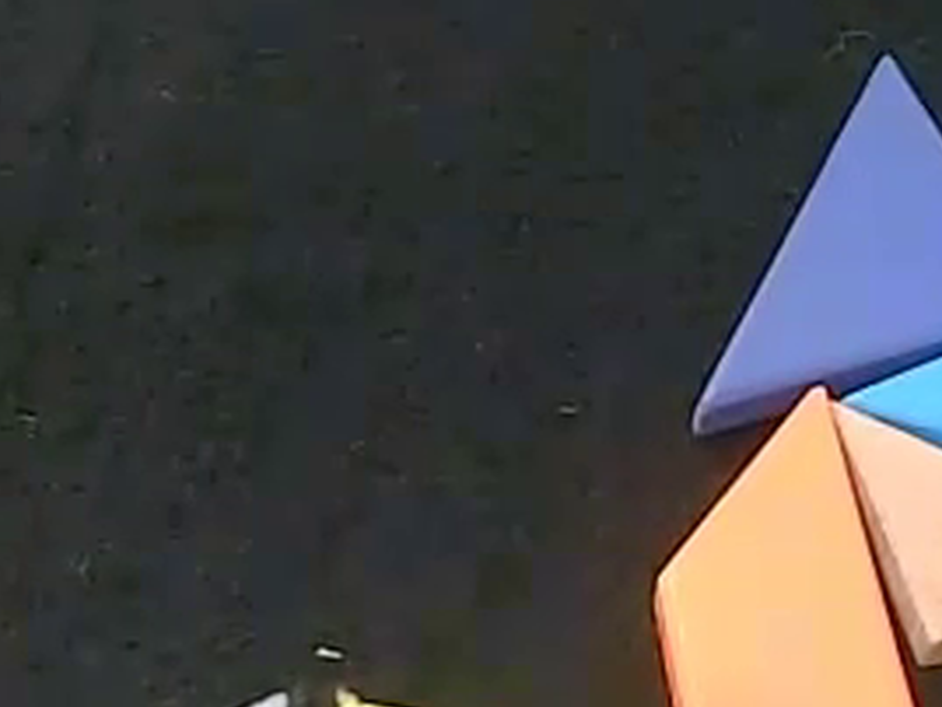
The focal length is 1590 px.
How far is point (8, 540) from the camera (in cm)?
20.1
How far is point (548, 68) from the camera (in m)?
0.23
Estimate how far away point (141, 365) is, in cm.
21.3
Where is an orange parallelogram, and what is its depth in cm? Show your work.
Position in the image: (789, 691)
Opposite edges: (675, 702), (898, 656)
Apparent size = √((898 - 675)² + (702 - 656)²) = 228 px
Physical size ≈ 2.5 cm
Depth = focal length × physical size / apparent size = 1590 × 2.5 / 228 = 17.4 cm
